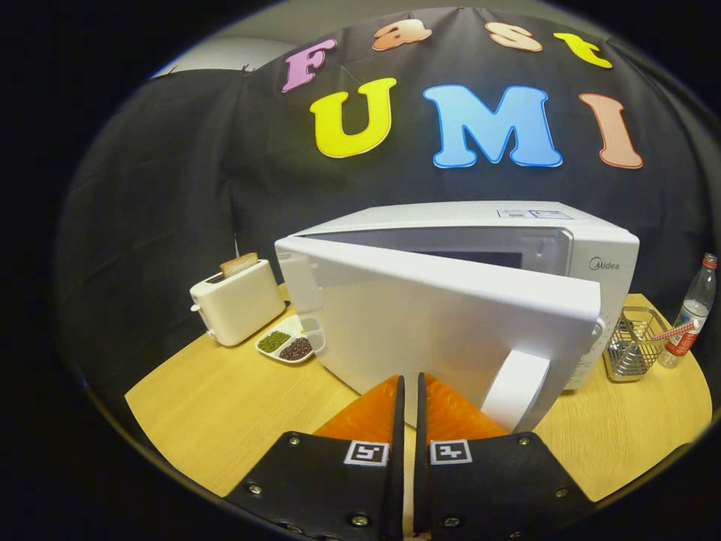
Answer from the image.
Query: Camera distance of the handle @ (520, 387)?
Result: 3.1 in
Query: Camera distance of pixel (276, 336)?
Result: 19.7 in
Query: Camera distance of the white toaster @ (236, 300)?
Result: 19.8 in
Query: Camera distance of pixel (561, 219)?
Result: 6.8 in
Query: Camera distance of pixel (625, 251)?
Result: 4.2 in
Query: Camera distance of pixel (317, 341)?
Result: 12.5 in
